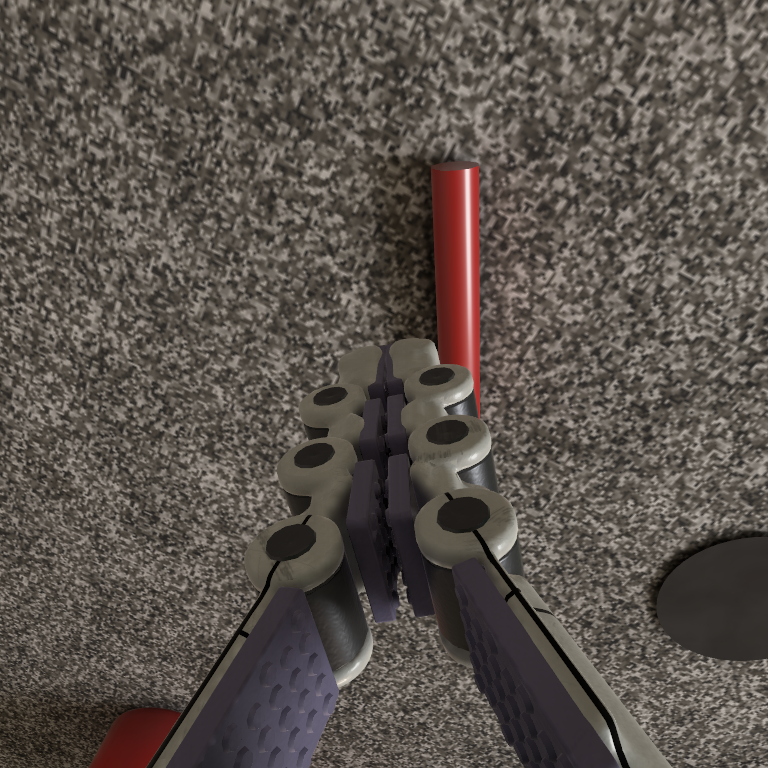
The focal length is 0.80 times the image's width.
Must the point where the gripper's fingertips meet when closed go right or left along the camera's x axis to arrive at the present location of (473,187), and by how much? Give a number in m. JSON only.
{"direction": "right", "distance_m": 0.033}

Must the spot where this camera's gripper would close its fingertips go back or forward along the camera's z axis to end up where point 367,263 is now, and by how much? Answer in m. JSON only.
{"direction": "forward", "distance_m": 0.137}

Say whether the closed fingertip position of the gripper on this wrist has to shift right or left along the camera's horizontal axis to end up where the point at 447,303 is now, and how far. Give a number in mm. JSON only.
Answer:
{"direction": "right", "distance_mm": 25}

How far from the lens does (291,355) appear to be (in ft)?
1.034

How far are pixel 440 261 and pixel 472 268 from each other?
14 mm

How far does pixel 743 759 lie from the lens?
0.427 metres

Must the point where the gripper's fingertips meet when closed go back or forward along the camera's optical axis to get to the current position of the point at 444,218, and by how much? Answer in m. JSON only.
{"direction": "forward", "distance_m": 0.103}

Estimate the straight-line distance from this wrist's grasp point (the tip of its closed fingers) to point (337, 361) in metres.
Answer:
0.167

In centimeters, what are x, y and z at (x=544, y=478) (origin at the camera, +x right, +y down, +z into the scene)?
(8.6, 5.1, 33.3)

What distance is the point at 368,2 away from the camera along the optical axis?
9.26 inches

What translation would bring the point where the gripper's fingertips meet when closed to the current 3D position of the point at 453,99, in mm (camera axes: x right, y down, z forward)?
(25, -120, 98)

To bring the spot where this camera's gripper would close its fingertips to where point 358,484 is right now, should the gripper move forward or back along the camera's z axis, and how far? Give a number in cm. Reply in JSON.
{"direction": "back", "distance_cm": 4.5}

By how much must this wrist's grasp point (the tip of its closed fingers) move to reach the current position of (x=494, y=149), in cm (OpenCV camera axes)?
(4.3, -10.3, 10.6)

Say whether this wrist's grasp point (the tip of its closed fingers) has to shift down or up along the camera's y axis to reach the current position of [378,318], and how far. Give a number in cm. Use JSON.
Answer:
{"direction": "up", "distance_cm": 3.8}

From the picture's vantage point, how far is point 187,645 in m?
0.444

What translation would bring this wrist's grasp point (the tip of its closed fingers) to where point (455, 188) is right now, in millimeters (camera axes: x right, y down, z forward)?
(26, -84, 96)

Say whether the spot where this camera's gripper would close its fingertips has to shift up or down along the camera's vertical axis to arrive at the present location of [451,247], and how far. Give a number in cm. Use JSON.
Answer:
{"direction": "up", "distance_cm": 6.3}

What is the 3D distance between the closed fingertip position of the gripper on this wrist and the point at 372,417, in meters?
0.025

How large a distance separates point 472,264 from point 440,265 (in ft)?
0.044

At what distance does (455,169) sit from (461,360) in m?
0.083
